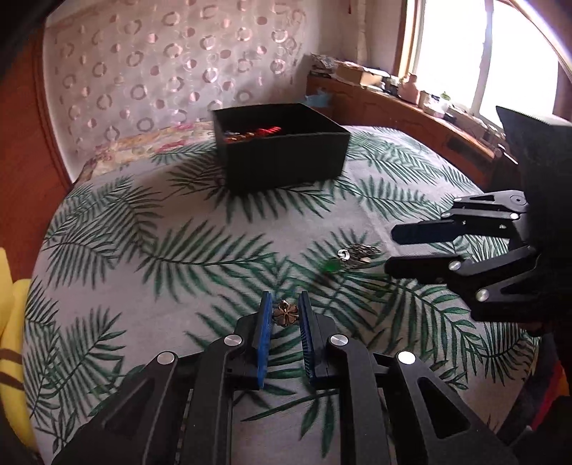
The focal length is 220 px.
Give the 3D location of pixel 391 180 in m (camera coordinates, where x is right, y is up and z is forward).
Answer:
(0.137, 0.082, 0.253)

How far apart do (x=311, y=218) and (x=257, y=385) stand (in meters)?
0.150

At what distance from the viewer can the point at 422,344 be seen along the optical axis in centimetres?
11.9

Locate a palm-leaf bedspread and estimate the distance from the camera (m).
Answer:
(142, 250), 0.158 m

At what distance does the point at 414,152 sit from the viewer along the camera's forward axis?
0.334 m

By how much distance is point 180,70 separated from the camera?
1.240m

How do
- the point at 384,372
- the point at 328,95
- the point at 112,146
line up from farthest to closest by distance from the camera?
the point at 328,95
the point at 112,146
the point at 384,372

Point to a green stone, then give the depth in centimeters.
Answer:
(332, 266), 16.0 centimeters

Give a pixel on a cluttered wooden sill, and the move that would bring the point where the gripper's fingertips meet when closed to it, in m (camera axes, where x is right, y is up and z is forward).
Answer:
[433, 123], offset (0.883, 0.754, 0.815)

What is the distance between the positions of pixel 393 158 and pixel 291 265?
10.43 inches

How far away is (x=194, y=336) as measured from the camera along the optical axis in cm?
11.9

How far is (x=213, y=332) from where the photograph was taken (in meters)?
0.122

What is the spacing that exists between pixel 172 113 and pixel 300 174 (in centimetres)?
195.0

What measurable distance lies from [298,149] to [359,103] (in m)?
1.671

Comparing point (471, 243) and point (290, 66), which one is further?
point (290, 66)

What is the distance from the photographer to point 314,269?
6.22 inches

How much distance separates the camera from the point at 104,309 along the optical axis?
0.389 feet

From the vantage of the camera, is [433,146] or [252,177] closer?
[252,177]

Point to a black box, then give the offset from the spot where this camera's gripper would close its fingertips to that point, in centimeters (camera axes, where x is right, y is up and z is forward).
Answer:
(282, 150), offset (-0.3, 11.9, 5.6)

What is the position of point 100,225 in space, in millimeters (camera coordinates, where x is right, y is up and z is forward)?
(-199, 19, 173)

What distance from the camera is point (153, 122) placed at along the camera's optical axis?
1462 millimetres
